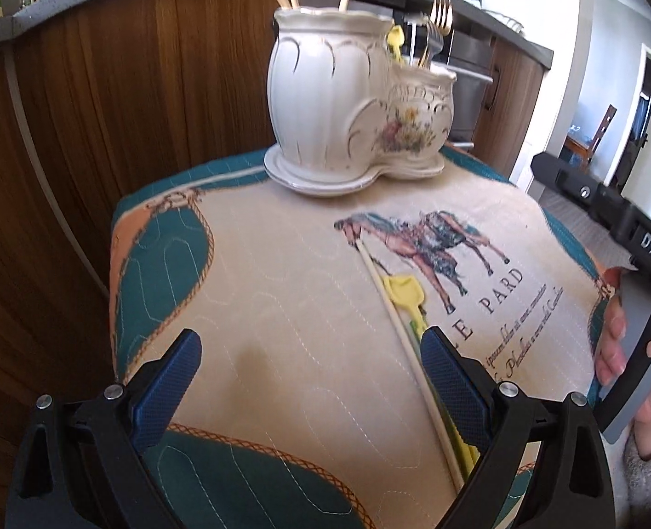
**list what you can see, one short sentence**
A white ceramic utensil holder, a yellow utensil and a pale stick on a quilted cloth with printed horses, plus wood cabinets and a hand holding a black and grey device.

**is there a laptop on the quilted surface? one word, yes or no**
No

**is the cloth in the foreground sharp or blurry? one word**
Sharp

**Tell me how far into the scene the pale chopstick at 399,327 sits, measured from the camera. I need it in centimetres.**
Roughly 15.6 cm

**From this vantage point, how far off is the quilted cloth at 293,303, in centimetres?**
Roughly 16.1 cm

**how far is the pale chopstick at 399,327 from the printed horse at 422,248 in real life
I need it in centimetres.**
Roughly 7.4 cm

